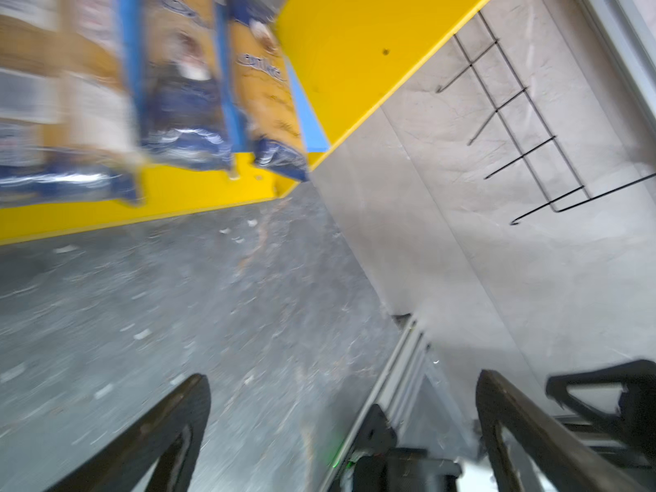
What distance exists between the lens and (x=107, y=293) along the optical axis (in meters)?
0.294

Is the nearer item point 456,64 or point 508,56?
point 508,56

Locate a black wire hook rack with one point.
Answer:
(527, 127)

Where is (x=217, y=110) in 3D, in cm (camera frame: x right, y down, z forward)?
(-9.6, -11.2, 24.3)

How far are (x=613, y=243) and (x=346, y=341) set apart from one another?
1.399ft

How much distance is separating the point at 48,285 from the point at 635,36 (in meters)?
0.657

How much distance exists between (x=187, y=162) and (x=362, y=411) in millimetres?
409

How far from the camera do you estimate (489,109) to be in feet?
1.313

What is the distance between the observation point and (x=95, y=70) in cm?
19.4

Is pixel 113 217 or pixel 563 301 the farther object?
pixel 563 301

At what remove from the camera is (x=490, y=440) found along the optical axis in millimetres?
87

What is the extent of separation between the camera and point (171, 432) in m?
0.080

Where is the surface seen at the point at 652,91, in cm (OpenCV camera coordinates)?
(37.6, -16.6, 28.6)

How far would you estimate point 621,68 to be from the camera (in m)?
0.297

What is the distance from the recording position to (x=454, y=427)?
576 mm

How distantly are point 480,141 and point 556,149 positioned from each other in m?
0.103

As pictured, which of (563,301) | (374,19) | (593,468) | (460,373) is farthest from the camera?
(460,373)

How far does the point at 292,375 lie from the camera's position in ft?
1.275
